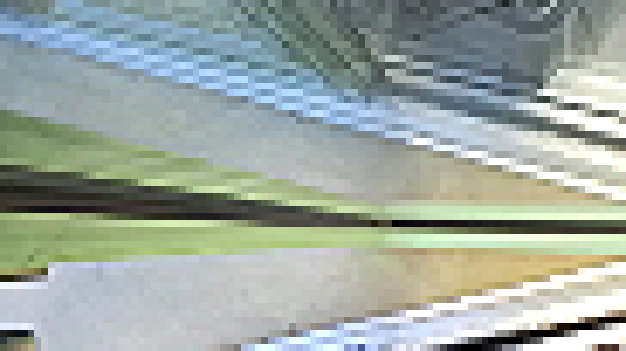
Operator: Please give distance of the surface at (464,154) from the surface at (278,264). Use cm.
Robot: My estimate is 41.7 cm.
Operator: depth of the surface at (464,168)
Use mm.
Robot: Approximately 1119 mm.
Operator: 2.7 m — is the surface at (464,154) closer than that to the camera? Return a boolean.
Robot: true
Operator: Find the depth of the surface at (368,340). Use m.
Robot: I'd estimate 1.128 m.
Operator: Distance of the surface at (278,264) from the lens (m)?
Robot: I'd say 1.235 m.
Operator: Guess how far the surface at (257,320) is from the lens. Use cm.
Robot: Roughly 124.6 cm from the viewpoint.
